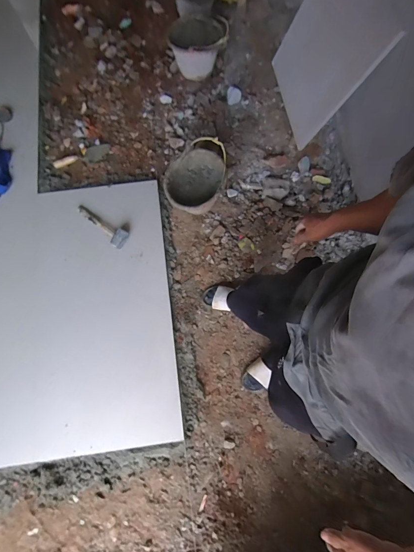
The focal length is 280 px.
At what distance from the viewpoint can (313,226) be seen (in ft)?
1.956

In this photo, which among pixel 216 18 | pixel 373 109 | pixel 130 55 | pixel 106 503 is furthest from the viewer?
pixel 130 55

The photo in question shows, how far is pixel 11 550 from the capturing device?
1.060m

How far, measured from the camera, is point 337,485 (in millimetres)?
1117

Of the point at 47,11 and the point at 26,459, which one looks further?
the point at 47,11

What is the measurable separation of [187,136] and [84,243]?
794 mm

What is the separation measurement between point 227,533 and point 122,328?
922mm

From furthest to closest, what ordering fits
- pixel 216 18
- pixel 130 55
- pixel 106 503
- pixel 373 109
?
pixel 130 55 → pixel 216 18 → pixel 373 109 → pixel 106 503

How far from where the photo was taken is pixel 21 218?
4.442 feet

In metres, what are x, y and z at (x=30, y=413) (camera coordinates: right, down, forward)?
(-0.724, 0.564, 1.152)

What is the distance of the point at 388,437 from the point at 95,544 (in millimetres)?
1332

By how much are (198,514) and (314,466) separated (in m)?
0.498

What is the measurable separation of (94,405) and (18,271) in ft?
2.361

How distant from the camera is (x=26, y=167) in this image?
4.658 ft

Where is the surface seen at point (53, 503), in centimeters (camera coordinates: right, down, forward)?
(-59.9, 88.7, 109.6)

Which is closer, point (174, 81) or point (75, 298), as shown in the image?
point (75, 298)

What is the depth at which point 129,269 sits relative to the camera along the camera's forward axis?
1.330 m

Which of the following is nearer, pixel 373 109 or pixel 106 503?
pixel 106 503

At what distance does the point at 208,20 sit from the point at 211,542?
2.382m

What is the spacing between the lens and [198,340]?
125.9cm

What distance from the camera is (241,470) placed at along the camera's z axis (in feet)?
3.742

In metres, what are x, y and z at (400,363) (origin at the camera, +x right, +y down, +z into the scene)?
(0.158, 0.071, 0.231)

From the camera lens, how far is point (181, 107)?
5.250 feet
